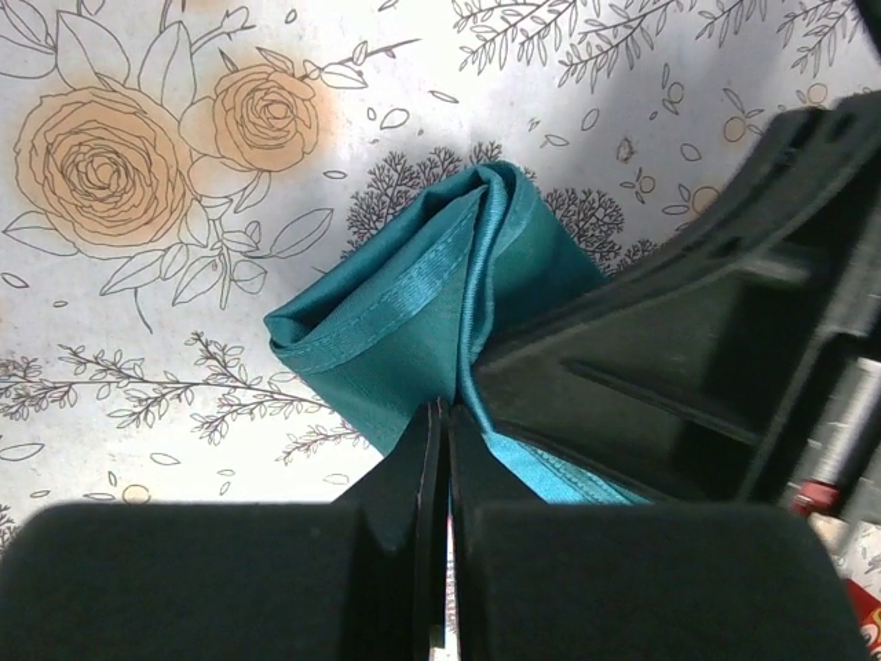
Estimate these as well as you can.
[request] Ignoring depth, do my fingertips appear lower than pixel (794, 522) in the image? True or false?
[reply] False.
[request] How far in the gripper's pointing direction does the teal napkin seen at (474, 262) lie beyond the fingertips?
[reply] 0.024 m or so.
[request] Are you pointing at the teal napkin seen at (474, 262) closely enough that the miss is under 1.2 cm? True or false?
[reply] False
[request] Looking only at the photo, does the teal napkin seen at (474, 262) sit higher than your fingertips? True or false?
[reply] True.
